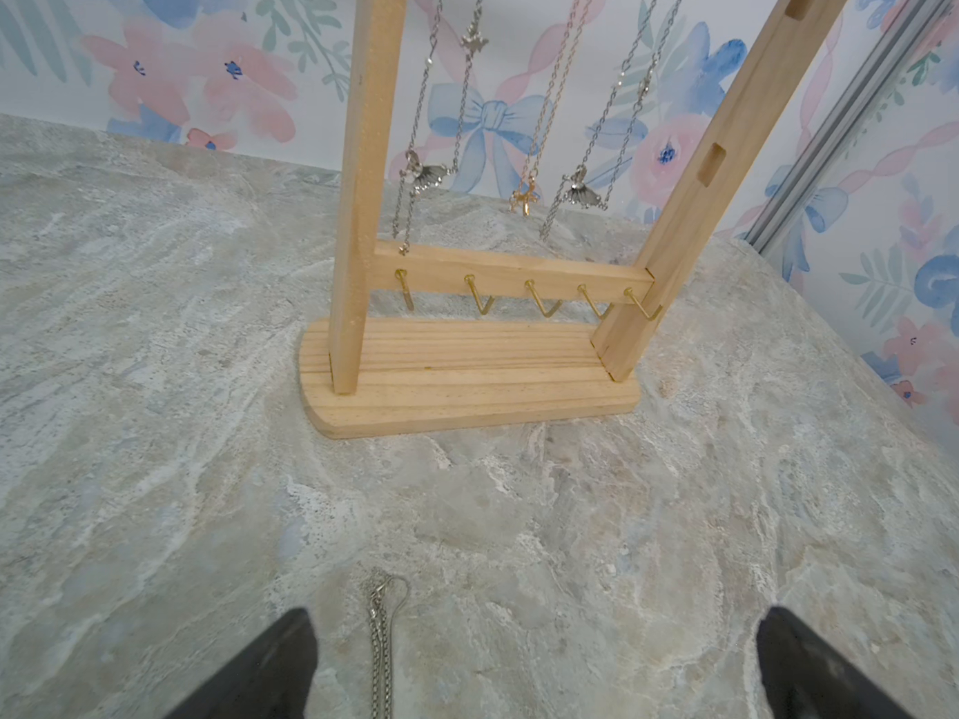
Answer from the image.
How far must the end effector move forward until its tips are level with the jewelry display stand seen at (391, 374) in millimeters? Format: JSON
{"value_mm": 201}

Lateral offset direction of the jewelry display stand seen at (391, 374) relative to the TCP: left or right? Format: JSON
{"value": "left"}

